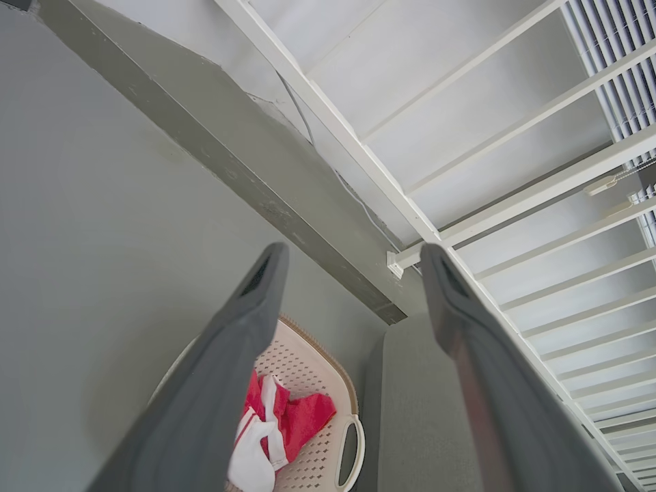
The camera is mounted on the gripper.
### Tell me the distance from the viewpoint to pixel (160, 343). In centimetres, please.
Estimated at 51.6 centimetres.

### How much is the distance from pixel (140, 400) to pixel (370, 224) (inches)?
roughly 31.3 inches

